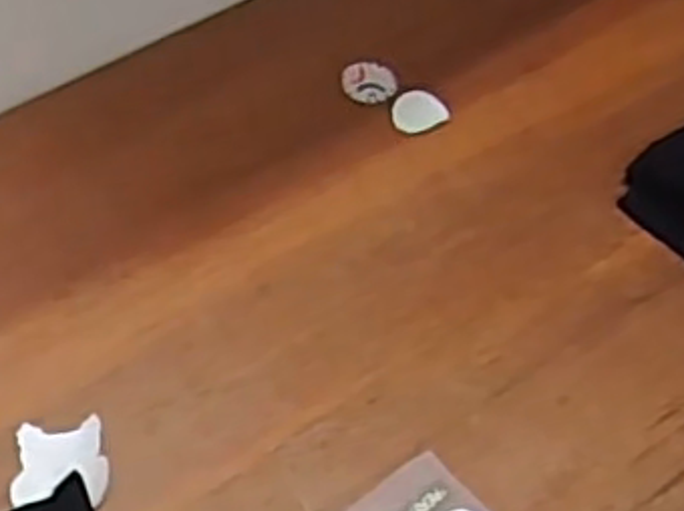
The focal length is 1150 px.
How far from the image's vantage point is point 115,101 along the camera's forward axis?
1.052 m

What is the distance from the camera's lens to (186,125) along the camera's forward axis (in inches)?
40.95

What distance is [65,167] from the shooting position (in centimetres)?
100.9

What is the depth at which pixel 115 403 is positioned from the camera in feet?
2.906

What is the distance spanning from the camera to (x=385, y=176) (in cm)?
105.3

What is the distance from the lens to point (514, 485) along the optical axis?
87.9 cm

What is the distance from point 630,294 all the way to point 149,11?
51.2 cm

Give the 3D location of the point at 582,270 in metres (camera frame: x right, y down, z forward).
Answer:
(0.210, 0.013, 1.020)

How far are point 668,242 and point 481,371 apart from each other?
9.20 inches

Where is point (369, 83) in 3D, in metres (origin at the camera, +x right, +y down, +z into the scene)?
(0.026, -0.168, 1.129)

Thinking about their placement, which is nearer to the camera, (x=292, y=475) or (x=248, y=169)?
(x=292, y=475)

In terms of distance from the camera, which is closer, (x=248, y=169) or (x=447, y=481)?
(x=447, y=481)

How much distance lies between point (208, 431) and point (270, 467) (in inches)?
2.29

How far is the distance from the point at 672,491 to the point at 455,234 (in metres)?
0.282

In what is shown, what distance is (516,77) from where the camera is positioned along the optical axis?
117.1 cm

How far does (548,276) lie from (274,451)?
301 mm

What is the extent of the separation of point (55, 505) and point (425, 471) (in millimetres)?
274

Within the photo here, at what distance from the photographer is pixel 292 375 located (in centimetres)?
91.7

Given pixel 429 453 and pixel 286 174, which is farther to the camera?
pixel 286 174

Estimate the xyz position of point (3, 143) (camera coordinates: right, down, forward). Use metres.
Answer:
(-0.308, -0.102, 1.034)

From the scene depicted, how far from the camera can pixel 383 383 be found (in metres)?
0.923
